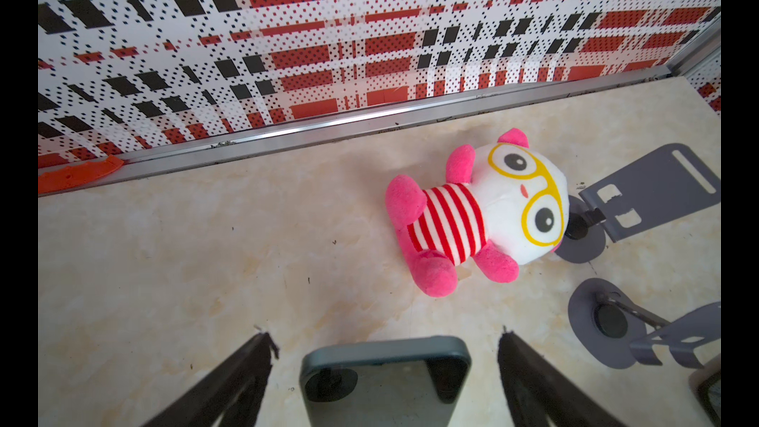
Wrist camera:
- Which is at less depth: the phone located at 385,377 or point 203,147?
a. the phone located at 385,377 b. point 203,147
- a
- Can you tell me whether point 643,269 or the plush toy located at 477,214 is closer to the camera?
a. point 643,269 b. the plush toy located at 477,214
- b
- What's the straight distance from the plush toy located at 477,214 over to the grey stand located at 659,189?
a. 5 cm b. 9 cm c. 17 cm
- c
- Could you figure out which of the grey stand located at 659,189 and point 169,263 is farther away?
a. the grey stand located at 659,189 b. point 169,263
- b
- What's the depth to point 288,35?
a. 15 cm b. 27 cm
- b
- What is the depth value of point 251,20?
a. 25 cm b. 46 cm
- a
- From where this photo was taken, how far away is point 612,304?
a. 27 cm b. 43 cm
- a
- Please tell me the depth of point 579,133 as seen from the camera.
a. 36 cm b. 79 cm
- a
